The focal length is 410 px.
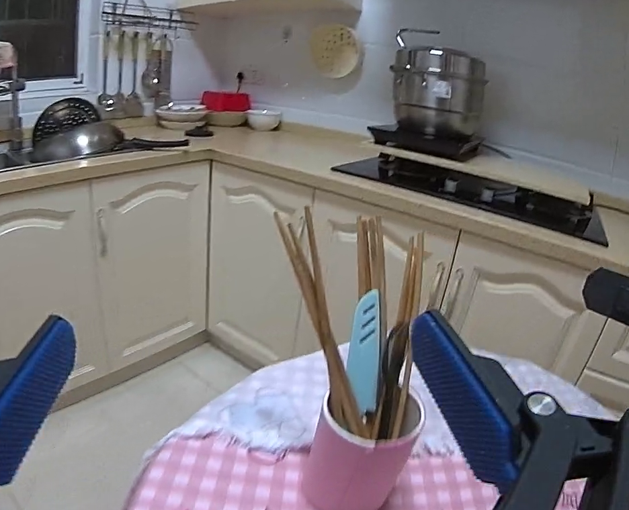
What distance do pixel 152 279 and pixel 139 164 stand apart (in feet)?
1.252

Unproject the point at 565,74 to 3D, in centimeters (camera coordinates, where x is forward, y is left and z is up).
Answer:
(107.4, -84.7, 53.4)

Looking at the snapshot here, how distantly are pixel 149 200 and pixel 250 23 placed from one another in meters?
1.078

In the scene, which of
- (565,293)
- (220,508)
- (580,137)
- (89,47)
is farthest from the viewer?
(89,47)

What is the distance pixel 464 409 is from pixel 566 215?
41.90 inches

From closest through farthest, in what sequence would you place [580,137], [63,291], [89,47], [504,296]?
[504,296], [63,291], [580,137], [89,47]

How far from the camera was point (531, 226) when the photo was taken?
33.08 inches

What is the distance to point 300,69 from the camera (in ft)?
5.317

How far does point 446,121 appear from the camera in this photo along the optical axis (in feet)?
3.448

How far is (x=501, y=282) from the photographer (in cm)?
86.1

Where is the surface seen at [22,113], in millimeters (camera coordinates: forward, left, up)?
(1167, 1053, 500)

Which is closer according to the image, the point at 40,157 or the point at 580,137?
the point at 40,157

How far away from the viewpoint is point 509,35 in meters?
1.135

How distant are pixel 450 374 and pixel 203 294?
1444 millimetres

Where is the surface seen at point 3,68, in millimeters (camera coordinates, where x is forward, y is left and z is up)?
(917, 954, 563)

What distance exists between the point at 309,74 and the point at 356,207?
863mm

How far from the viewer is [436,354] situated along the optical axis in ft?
0.347

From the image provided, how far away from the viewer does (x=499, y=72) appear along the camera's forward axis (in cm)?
120.2

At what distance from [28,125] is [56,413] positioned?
101.5 cm

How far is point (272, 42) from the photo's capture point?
1.646m

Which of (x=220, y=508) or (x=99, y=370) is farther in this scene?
(x=99, y=370)

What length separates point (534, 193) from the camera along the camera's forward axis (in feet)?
3.316
